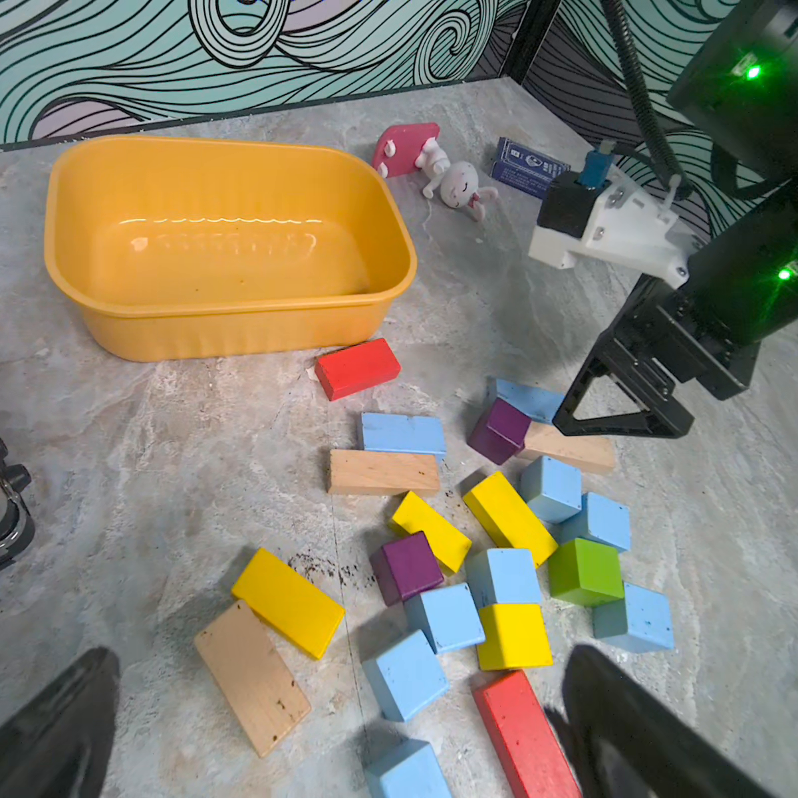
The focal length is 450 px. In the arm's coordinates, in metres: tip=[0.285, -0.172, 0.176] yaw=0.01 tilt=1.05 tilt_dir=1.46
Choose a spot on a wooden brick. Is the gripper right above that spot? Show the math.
Wooden brick: pixel (266, 699)
Spot straight below the gripper: (284, 689)
Gap right in the image: about -0.008 m
Gap up in the image: about -0.004 m
Image right, in the arm's axes = (cos(yaw), sin(yaw)) = (cos(0.01), sin(0.01)) = (1.000, 0.010)
Image up, in the arm's axes = (-sin(yaw), cos(yaw)) = (-0.010, 1.000)
Move = gap right * image right + gap up * image up = -0.008 * (1.000, 0.010) + (-0.004) * (-0.010, 1.000) = (-0.008, -0.004) m
Goal = tip + move = (0.285, -0.172) + (-0.008, -0.004) = (0.277, -0.176) m
Distance to move = sqrt((-0.008)^2 + (-0.004)^2) = 0.009 m
Lined up (within 0.02 m)? 0.009 < 0.02, so yes
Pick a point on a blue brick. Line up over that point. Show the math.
Blue brick: pixel (403, 674)
Spot straight below the gripper: (284, 689)
Gap right in the image: about 0.060 m
Gap up in the image: about 0.006 m
Image right, in the arm's axes = (cos(yaw), sin(yaw)) = (cos(0.01), sin(0.01)) = (1.000, 0.010)
Image up, in the arm's axes = (-sin(yaw), cos(yaw)) = (-0.010, 1.000)
Move = gap right * image right + gap up * image up = 0.060 * (1.000, 0.010) + 0.006 * (-0.010, 1.000) = (0.060, 0.007) m
Goal = tip + move = (0.285, -0.172) + (0.060, 0.007) = (0.345, -0.165) m
Distance to move = sqrt(0.060^2 + 0.007^2) = 0.060 m
Lined up already (within 0.02 m)? 0.060 >= 0.02, so no
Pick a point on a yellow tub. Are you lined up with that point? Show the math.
Yellow tub: pixel (217, 247)
Spot straight below the gripper: (284, 689)
Gap right in the image: about -0.074 m
Gap up in the image: about 0.305 m
Image right, in the arm's axes = (cos(yaw), sin(yaw)) = (cos(0.01), sin(0.01)) = (1.000, 0.010)
Image up, in the arm's axes = (-sin(yaw), cos(yaw)) = (-0.010, 1.000)
Move = gap right * image right + gap up * image up = -0.074 * (1.000, 0.010) + 0.305 * (-0.010, 1.000) = (-0.077, 0.304) m
Goal = tip + move = (0.285, -0.172) + (-0.077, 0.304) = (0.208, 0.132) m
Distance to move = sqrt((-0.077)^2 + 0.304^2) = 0.314 m
Lined up (within 0.02 m)? 0.314 >= 0.02, so no
